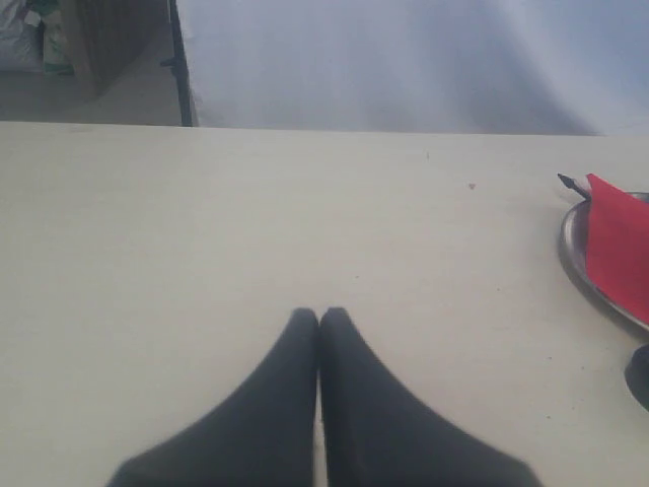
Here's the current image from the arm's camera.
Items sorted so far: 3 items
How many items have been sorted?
3 items have been sorted so far.

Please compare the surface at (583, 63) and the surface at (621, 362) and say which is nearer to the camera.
The surface at (621, 362).

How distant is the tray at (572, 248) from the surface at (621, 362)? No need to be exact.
119 mm.

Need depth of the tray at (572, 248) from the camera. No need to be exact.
446 mm.

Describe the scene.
A pale tabletop fills most of the view, with two dark gripper fingers reaching in from the bottom. At the right edge is a round metal dish with something flat and red and a dark pointed item, and a dark object sits below it. Behind the table are a pale hanging sheet and, at the top left, some bags on the floor.

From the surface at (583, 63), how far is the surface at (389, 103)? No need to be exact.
297 mm.

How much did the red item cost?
Can't tell from the photo.

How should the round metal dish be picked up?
Grip its rim and keep it level.

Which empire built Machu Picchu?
The Inca Empire built Machu Picchu.

